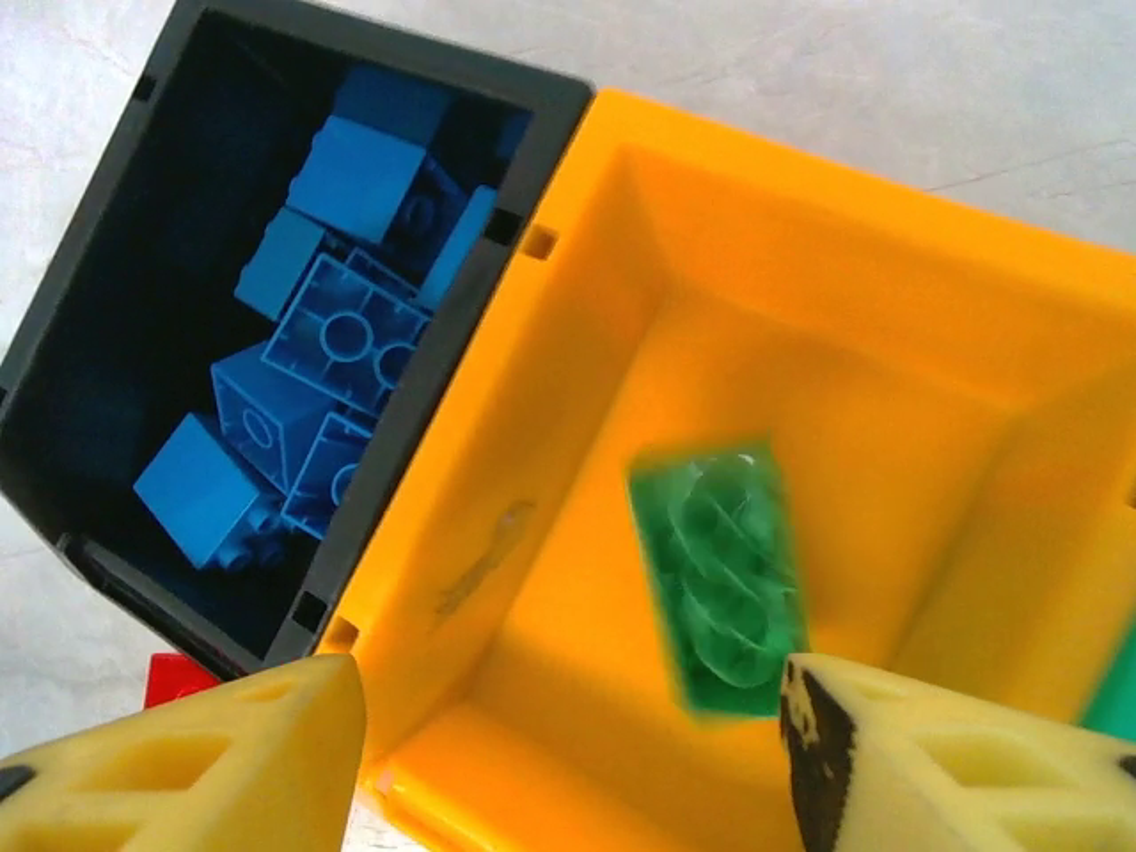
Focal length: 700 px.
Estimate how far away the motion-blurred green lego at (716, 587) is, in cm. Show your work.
Physical span ≈ 3.2 cm
Edges: (657, 601), (794, 571)
Span in pixels = √((794 − 657)² + (601 − 571)²) = 140 px
Distance = focal length × physical span ÷ span in pixels = 700 × 3.2 ÷ 140 = 16.0 cm
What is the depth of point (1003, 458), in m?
0.172
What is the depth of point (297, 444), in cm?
19.2
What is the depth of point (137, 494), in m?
0.223
